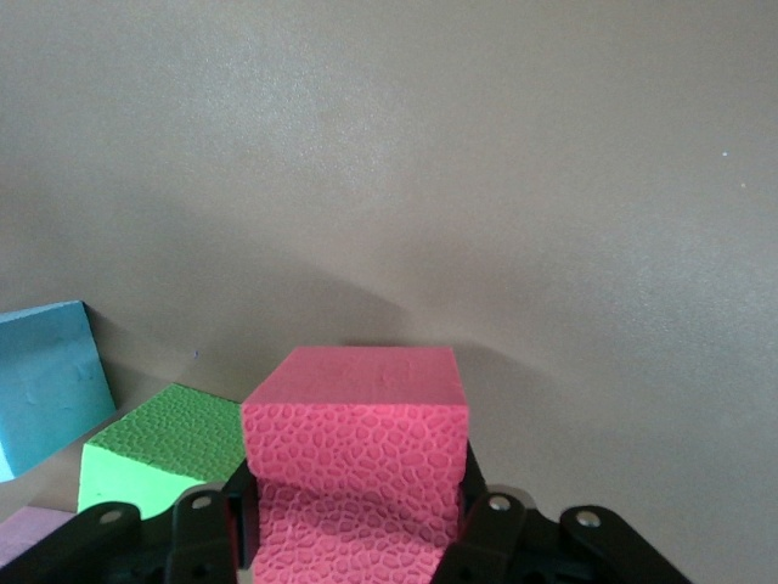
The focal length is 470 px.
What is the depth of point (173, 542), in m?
0.09
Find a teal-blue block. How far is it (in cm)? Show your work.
Pixel: (55, 396)
Endpoints: (57, 304), (57, 449)
Size in pixels = 449 - 304 = 145 px
True size ≈ 6.4 cm
Distance = focal length · true size / size in pixels = 470 · 6.4 / 145 = 20.7 cm
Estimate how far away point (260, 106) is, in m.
0.20
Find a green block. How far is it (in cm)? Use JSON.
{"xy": [179, 443], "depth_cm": 19.0}
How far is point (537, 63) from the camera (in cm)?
18.3
